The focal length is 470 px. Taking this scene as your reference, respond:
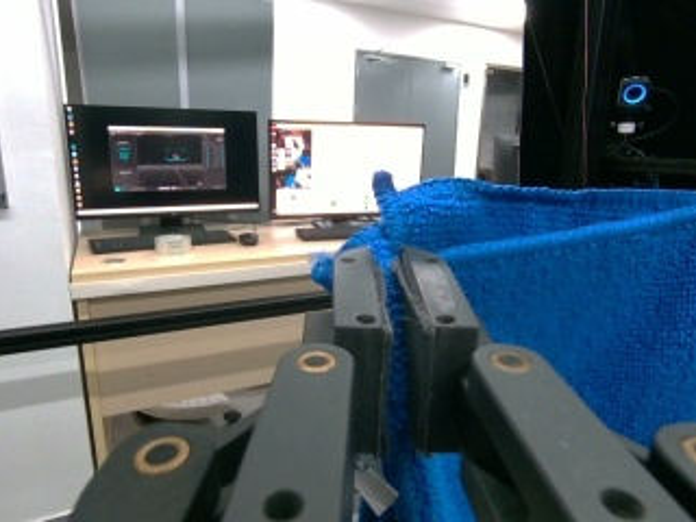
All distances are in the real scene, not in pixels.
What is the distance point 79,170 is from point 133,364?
62.6cm

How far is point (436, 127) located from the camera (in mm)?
4715

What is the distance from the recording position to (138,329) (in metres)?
0.93

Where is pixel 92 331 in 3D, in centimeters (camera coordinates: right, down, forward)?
(-49.5, 13.7, 89.5)

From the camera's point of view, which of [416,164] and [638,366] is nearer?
[638,366]

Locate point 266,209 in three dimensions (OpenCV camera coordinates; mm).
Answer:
(-305, -191, 1750)

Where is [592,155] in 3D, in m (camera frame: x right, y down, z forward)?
(0.710, -0.307, 1.380)

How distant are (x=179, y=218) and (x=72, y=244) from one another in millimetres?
404

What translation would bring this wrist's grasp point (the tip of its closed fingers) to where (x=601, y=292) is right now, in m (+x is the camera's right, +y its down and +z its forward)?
(0.061, 0.002, 0.016)

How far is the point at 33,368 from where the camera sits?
1.12m

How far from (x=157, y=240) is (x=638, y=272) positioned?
1.34m

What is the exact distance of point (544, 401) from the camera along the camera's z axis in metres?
0.06

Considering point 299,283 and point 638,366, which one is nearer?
point 638,366

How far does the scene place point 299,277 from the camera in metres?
1.39

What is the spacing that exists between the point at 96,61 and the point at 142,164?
413 millimetres

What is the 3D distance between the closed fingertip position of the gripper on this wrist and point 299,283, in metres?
1.30

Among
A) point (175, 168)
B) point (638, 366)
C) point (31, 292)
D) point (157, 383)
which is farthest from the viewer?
point (175, 168)

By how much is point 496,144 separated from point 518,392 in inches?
100.48

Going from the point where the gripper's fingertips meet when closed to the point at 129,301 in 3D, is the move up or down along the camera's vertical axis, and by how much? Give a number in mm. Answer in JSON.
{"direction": "down", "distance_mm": 96}

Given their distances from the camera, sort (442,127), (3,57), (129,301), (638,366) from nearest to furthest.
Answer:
(638,366), (3,57), (129,301), (442,127)

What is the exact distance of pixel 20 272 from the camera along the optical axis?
1057 mm

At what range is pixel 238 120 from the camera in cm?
161.7

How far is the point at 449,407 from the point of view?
0.08 meters

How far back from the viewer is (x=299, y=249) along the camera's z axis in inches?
58.54

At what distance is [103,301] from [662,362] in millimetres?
1243

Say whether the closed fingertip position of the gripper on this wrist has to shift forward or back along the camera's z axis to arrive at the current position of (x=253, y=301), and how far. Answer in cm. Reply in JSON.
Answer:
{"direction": "forward", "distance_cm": 94.1}
